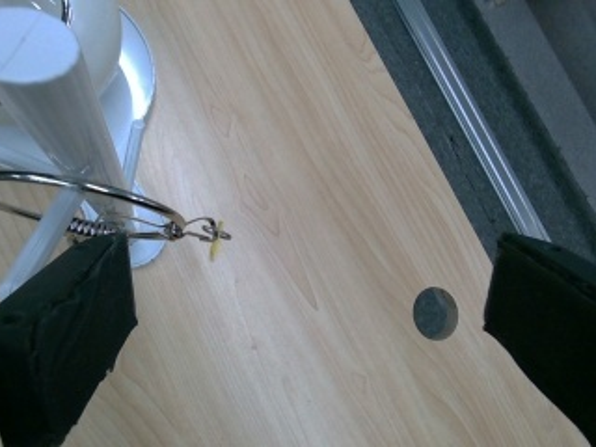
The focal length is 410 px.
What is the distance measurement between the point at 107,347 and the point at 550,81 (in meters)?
1.587

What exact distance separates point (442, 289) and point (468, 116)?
952mm

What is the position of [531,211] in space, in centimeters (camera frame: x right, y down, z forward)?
(67.6, -3.5, 120.9)

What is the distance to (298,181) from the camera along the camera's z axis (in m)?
0.367

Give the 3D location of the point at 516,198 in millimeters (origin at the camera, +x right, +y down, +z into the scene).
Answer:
(628, -73, 1198)

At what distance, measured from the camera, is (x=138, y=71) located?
330 mm

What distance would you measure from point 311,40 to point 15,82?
36.7 cm

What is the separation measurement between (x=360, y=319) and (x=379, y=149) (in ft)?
0.533

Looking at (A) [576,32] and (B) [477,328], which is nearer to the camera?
(B) [477,328]

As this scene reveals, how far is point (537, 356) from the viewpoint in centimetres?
8.1

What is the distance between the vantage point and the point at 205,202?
337 millimetres

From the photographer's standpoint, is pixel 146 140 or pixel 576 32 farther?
pixel 576 32

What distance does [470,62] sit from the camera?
48.87 inches

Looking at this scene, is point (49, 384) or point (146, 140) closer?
point (49, 384)

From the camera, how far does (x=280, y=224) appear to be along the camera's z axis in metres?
0.354

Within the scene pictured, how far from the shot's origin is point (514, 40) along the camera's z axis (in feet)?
4.311

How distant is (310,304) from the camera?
350mm

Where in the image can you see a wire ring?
[108, 192]
